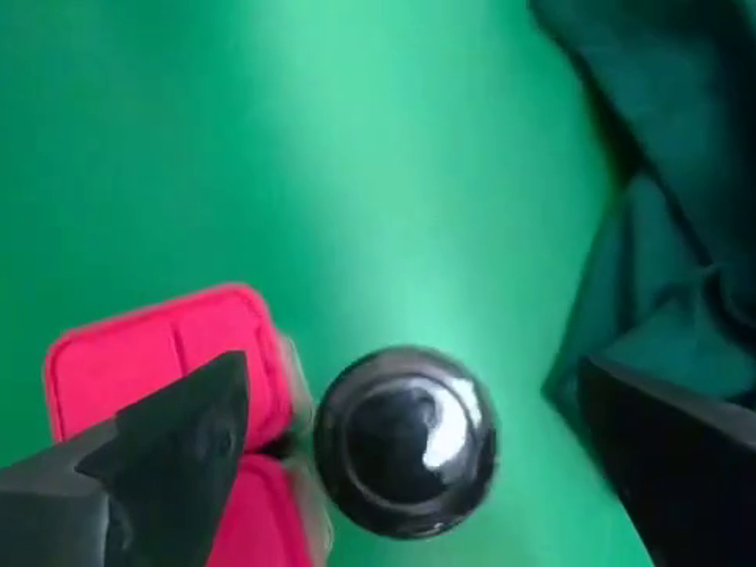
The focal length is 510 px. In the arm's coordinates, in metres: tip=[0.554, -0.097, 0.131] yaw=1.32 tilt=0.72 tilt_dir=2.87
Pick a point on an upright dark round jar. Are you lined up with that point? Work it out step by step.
Upright dark round jar: pixel (405, 440)
Where the gripper would land if lowered vertically: (413, 386)
Gap right in the picture ~ -0.003 m
Gap up in the picture ~ -0.012 m
Picture right, in the arm's axes = (cos(yaw), sin(yaw)) = (cos(1.32), sin(1.32)) = (0.248, 0.969)
Picture up, in the arm's axes = (-sin(yaw), cos(yaw)) = (-0.969, 0.248)
Move = gap right * picture right + gap up * picture up = -0.003 * (0.248, 0.969) + (-0.012) * (-0.969, 0.248) = (0.011, -0.006) m
Goal = tip + move = (0.554, -0.097) + (0.011, -0.006) = (0.565, -0.103) m
Distance to move = sqrt(0.011**2 + (-0.006)**2) = 0.013 m
Lined up (within 0.02 m)? 0.013 < 0.02, so yes
